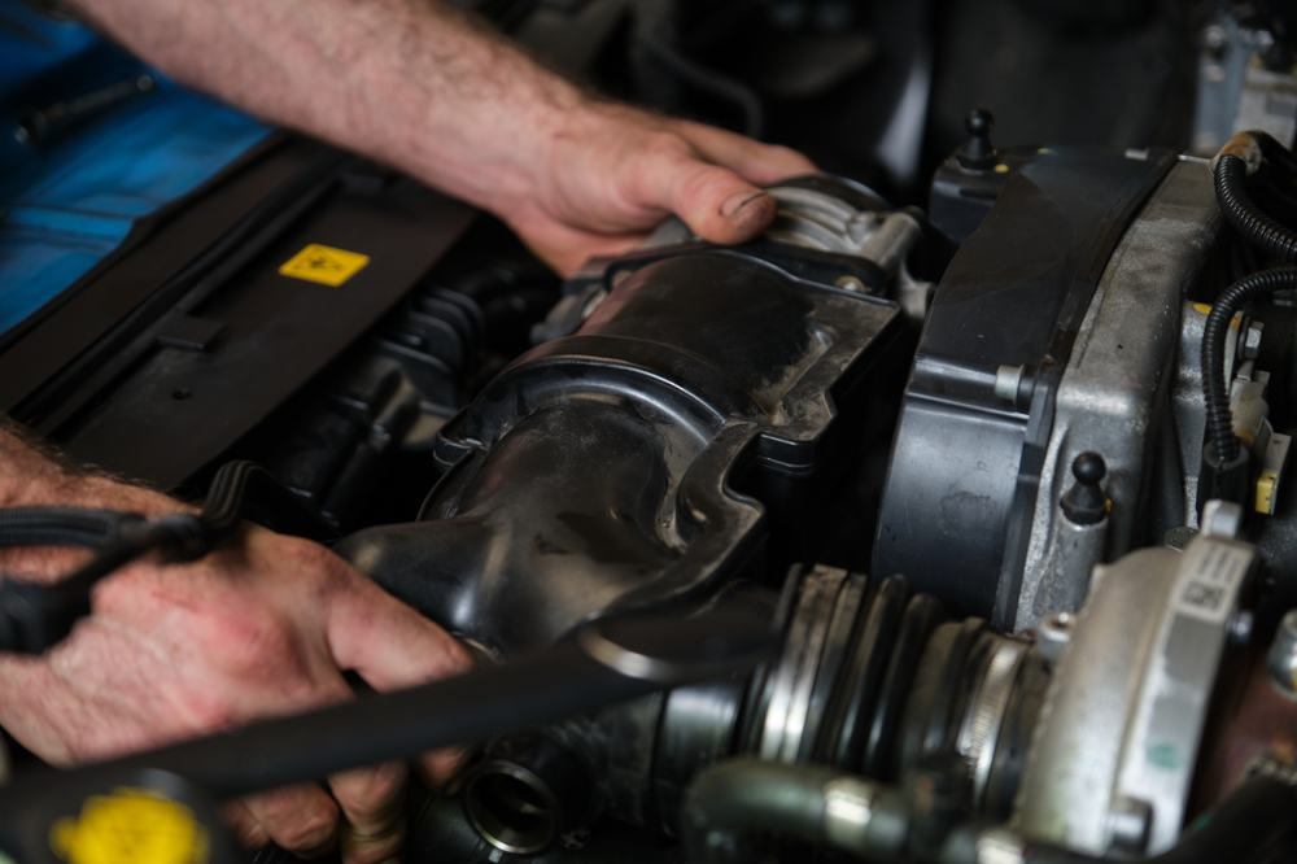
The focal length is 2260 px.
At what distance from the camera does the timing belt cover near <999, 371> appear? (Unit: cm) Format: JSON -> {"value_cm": 103}
